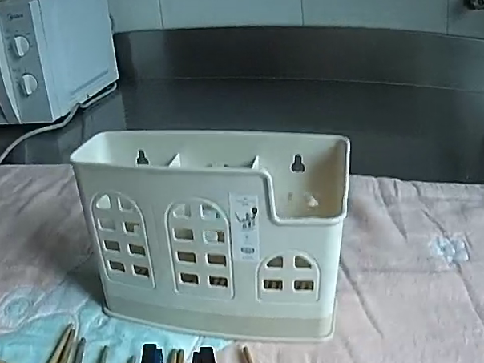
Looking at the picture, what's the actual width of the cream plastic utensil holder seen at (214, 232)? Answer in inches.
Approximately 7.2 in.

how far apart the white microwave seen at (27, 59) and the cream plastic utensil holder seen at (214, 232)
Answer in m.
It's about 0.665 m.

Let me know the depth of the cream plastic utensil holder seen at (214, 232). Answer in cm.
Depth: 33.0 cm.

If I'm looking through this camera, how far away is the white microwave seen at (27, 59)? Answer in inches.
I'd estimate 32.8 in.

